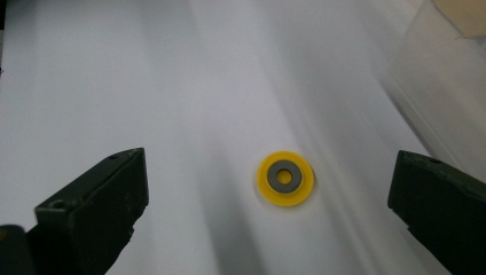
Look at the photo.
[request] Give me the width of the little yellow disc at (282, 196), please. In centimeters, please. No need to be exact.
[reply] About 3 cm.
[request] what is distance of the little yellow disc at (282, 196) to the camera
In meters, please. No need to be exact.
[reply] Somewhere near 0.13 m.
